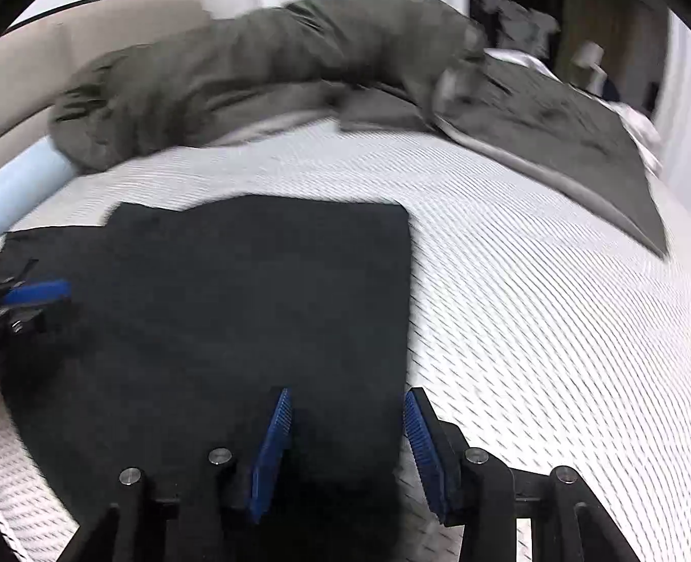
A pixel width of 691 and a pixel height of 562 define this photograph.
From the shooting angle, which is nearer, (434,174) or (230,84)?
(434,174)

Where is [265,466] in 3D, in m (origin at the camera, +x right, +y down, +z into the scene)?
(-0.022, 0.050, 0.071)

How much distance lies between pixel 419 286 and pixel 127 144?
0.715 meters

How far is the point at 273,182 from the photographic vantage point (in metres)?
0.366

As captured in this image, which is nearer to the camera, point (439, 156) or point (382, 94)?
point (439, 156)

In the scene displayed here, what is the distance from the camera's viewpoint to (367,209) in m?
0.262

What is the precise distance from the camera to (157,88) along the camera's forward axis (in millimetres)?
476

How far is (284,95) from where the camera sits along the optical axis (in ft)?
1.829

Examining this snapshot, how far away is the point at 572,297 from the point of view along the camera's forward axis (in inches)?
7.80

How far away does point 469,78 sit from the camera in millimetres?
532

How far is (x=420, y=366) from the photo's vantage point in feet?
0.515

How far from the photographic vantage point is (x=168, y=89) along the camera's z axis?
479mm

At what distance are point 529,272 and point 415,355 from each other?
0.434ft

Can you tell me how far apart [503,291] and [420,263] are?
0.064 meters

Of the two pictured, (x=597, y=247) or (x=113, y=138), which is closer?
(x=597, y=247)

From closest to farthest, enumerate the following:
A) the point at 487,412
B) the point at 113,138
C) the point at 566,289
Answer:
the point at 487,412
the point at 566,289
the point at 113,138

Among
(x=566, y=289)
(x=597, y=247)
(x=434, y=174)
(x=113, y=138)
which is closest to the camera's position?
(x=566, y=289)

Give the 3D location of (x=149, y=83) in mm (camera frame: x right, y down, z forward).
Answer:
(-414, -443, 472)

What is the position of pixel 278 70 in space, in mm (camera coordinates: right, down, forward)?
(-143, -467, 560)

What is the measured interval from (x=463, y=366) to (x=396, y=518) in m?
0.088

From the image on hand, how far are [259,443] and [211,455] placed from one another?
0.015 m

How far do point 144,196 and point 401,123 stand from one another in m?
0.468

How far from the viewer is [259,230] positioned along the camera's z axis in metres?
0.229
